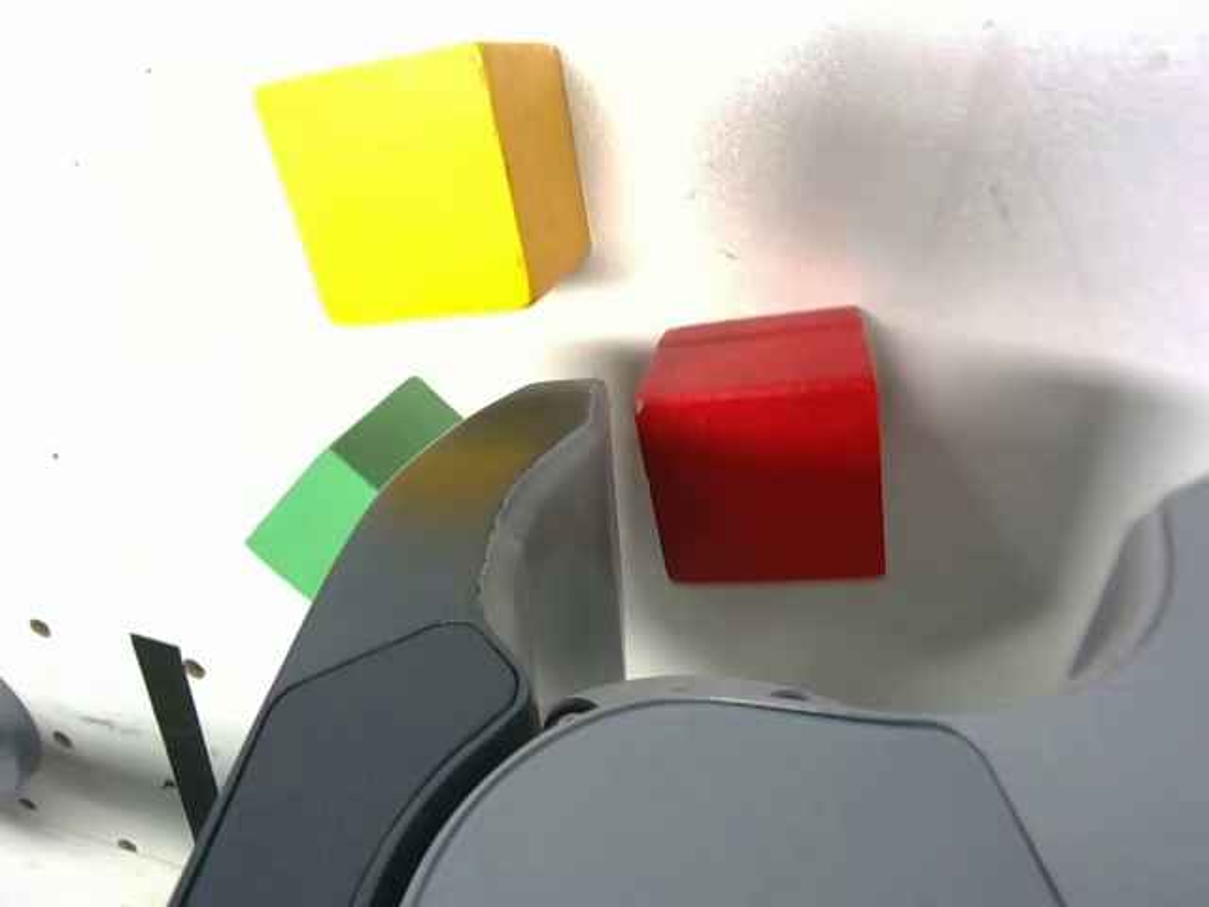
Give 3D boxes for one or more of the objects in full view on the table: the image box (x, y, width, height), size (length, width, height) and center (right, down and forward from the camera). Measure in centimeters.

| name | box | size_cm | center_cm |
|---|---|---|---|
| yellow cube | [257, 43, 332, 280] | [4.1, 3.9, 4.0] | [-2.8, -5.1, 13.5] |
| red cube | [635, 308, 251, 274] | [3.9, 3.8, 4.1] | [3.1, -0.4, 14.4] |

